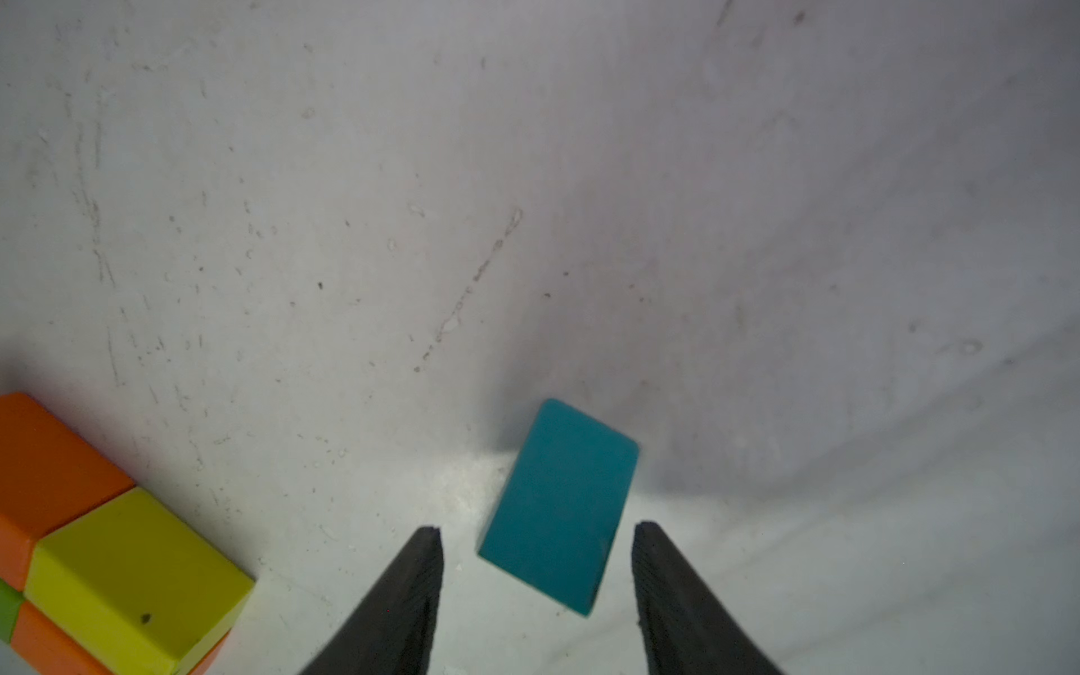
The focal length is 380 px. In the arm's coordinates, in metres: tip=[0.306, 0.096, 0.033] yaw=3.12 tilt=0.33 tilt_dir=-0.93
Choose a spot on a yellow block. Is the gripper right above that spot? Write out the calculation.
Yellow block: pixel (129, 580)
Spot straight below the gripper: (535, 545)
Error right in the picture ≈ -0.141 m
Error up in the picture ≈ -0.037 m
Picture right, in the arm's axes = (cos(yaw), sin(yaw)) = (cos(3.12), sin(3.12)) = (-1.000, 0.022)
Picture up, in the arm's axes = (-sin(yaw), cos(yaw)) = (-0.022, -1.000)
Move = error right × picture right + error up × picture up = -0.141 × (-1.000, 0.022) + (-0.037) × (-0.022, -1.000) = (0.142, 0.034) m
Goal = tip + move = (0.306, 0.096) + (0.142, 0.034) = (0.448, 0.130) m
Length of the move = √(0.142² + 0.034²) = 0.146 m
Lined up (within 0.02 m)? 0.146 ≥ 0.02, so no
